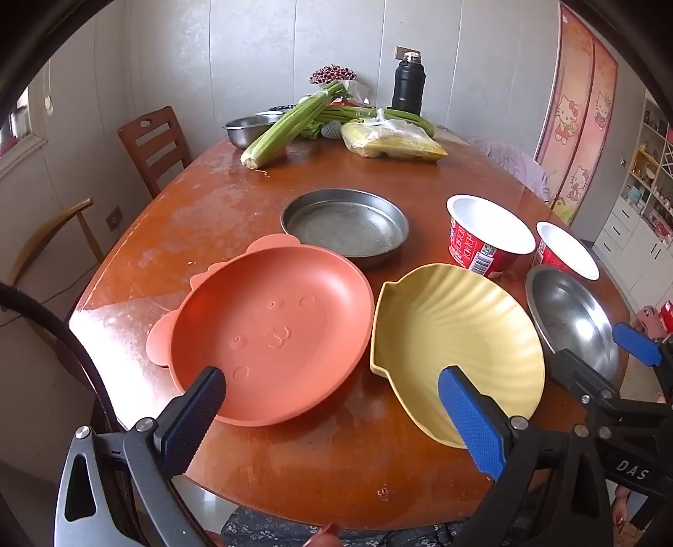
Input: Estimate, in the real 3D scene, the distance from pixel (269, 389) to pixel (503, 278). (in millimeters) Tell me briefly.
Output: About 263 mm apart.
Input: distance pixel (515, 380) and pixel (206, 237)
(in millimeters) Tell me briefly.
Output: Approximately 341 mm.
Input: Does pixel (206, 237) sit beyond the 500 mm mark from the camera?
Output: no
